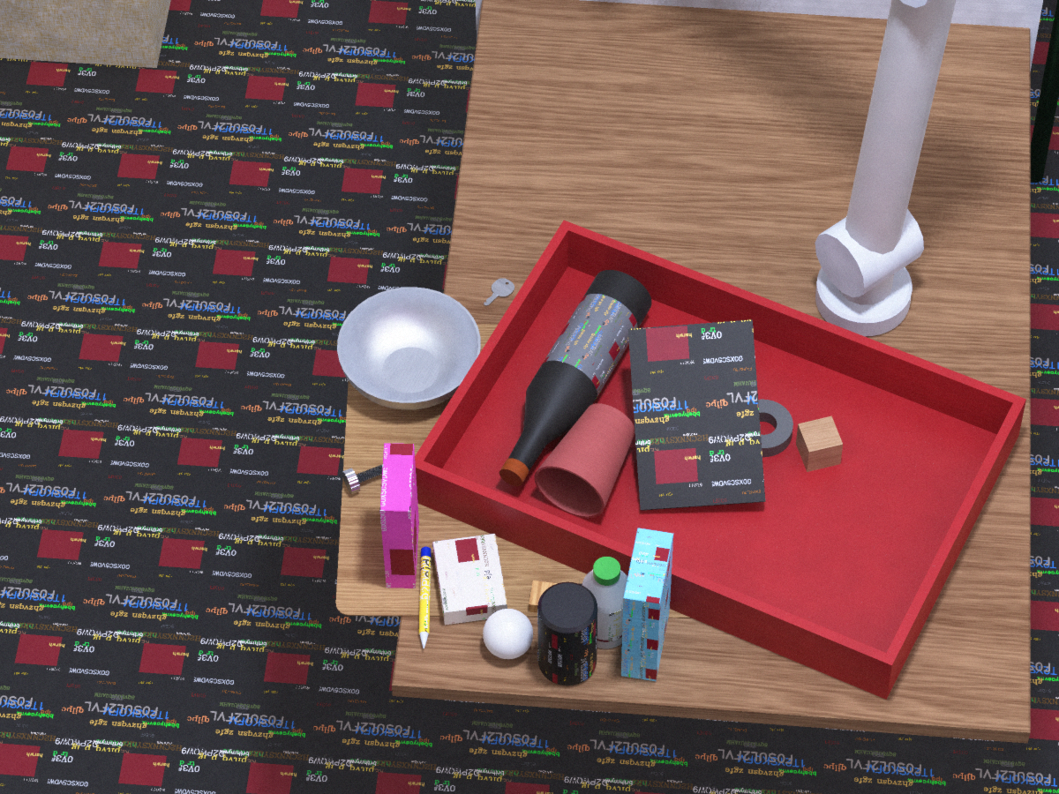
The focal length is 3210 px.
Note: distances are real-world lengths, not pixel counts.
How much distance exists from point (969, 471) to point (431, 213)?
54.30 inches

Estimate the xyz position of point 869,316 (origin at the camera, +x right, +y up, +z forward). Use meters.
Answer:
(0.409, 0.097, 3.857)

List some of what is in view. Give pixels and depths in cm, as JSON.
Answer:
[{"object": "marker", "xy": [424, 595], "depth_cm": 366.0}, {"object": "key", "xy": [500, 290], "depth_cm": 392.4}]

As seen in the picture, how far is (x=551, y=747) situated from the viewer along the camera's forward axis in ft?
14.354

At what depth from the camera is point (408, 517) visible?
11.670 ft

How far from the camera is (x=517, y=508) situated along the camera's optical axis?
3.652 metres

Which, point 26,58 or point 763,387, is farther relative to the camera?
point 26,58

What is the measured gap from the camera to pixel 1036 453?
4.649 m

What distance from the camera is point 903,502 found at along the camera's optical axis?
373.9cm

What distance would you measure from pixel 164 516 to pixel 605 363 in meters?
1.037

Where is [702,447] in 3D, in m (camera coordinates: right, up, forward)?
(0.201, -0.059, 3.722)

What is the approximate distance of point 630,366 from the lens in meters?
3.854

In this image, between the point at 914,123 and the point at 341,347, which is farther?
the point at 341,347

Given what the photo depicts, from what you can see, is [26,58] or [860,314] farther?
[26,58]

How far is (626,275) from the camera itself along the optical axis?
3.838m

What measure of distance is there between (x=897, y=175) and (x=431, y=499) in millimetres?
653

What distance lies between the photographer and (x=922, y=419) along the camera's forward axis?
3.806 m

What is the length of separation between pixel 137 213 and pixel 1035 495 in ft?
4.683
